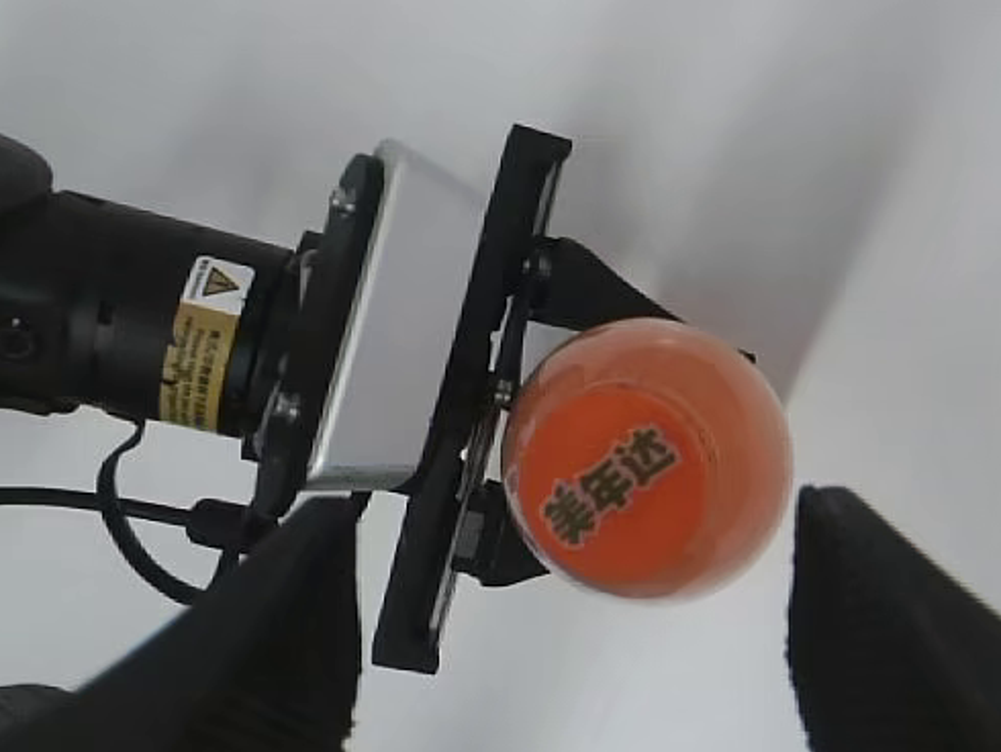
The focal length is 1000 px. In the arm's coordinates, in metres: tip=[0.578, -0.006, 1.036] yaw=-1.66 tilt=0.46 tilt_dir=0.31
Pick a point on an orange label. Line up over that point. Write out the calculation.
Orange label: at (609, 493)
Going straight down, the gripper lands at: (612, 527)
Error right in the picture ~ 0.000 m
Error up in the picture ~ 0.005 m
Picture right, in the arm's axes = (cos(yaw), sin(yaw)) = (cos(-1.66), sin(-1.66)) = (-0.089, -0.996)
Picture up, in the arm's axes = (-sin(yaw), cos(yaw)) = (0.996, -0.089)
Move = error right * picture right + error up * picture up = 0.000 * (-0.089, -0.996) + 0.005 * (0.996, -0.089) = (0.005, 0.000) m
Goal = tip + move = (0.578, -0.006) + (0.005, 0.000) = (0.583, -0.006) m
Length of the move = sqrt(0.005**2 + 0.000**2) = 0.005 m
Already lined up (within 0.02 m)? 0.005 < 0.02, so yes
